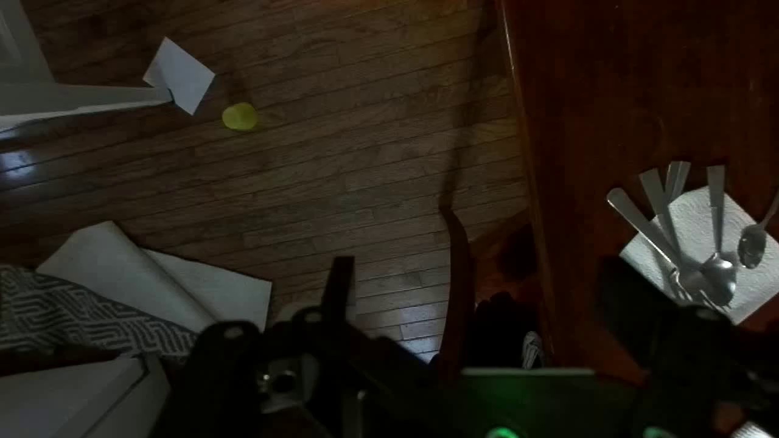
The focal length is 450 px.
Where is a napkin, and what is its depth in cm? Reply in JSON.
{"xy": [691, 212], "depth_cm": 49.1}
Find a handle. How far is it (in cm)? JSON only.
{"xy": [618, 198], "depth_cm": 49.4}
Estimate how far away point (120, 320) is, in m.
1.435
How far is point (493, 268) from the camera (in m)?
0.873
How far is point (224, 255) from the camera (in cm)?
138.7
